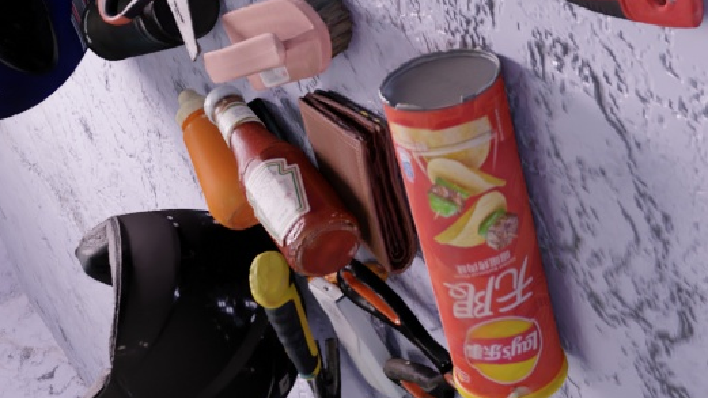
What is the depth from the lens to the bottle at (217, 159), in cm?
114.7
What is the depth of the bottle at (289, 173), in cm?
96.0
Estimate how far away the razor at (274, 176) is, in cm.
103.3
